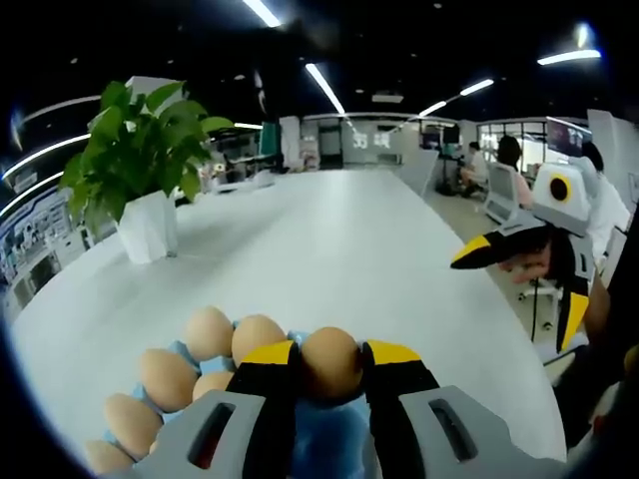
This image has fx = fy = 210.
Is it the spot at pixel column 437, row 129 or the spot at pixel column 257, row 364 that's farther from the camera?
spot at pixel column 437, row 129
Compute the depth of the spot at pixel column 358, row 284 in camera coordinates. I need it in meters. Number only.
0.239
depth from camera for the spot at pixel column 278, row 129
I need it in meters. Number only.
1.358
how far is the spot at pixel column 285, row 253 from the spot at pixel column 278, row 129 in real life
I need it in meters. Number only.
1.371
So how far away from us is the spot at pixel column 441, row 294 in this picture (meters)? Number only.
0.207
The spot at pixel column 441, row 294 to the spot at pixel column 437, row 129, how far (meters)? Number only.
6.178
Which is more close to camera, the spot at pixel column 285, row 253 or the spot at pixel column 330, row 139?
spot at pixel column 285, row 253
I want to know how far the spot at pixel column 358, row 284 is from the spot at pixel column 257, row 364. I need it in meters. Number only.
0.172
